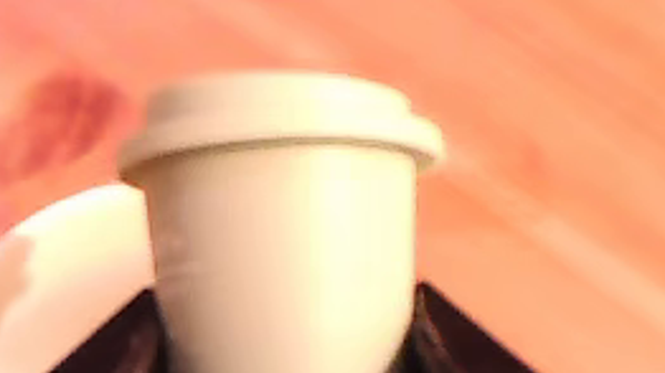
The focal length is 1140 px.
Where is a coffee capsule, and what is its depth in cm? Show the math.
Pixel: (285, 300)
Opposite edges: (156, 293), (414, 293)
Size in pixels = 414 - 156 = 258 px
True size ≈ 2.7 cm
Depth = focal length · true size / size in pixels = 1140 · 2.7 / 258 = 11.9 cm
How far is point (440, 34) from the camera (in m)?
0.35
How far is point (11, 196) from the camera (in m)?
0.29
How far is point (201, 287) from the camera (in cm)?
11.6
